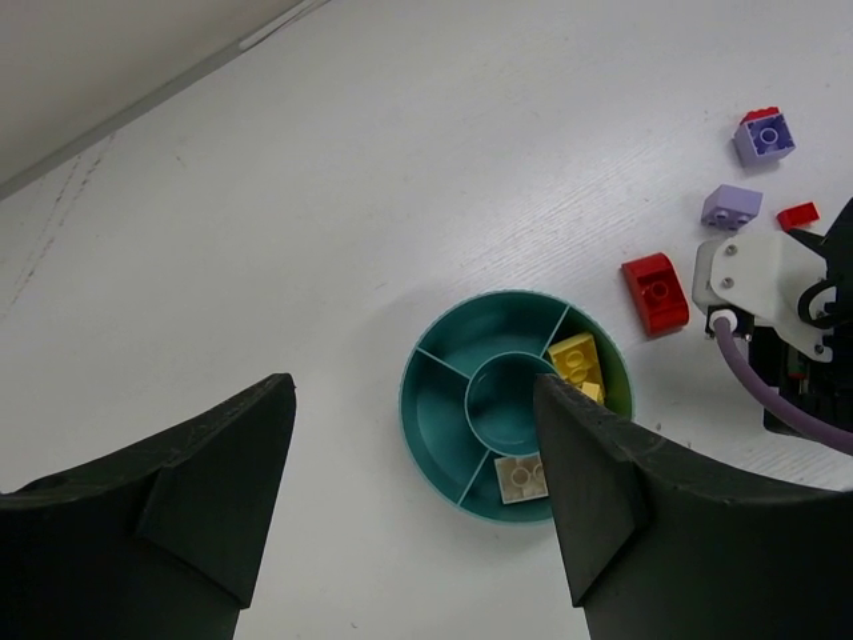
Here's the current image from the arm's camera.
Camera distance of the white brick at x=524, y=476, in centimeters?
Roughly 36.3 cm
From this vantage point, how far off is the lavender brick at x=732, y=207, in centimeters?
Roughly 39.7 cm
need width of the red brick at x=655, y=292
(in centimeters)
Roughly 3.8 cm
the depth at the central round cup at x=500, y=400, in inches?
Roughly 15.5 in
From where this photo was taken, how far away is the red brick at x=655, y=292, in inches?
Roughly 16.3 in
